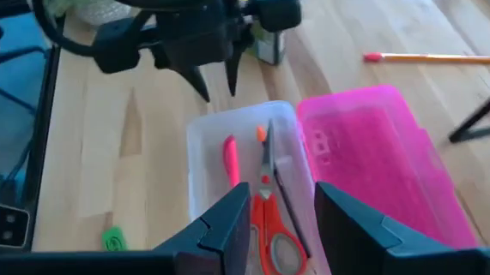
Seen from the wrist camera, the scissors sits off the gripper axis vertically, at 0.149 m down.
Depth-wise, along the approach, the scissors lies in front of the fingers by 0.138 m.
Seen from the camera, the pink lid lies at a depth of 0.340 m.
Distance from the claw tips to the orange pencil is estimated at 0.365 m.
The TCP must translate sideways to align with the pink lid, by 0.126 m to the right.
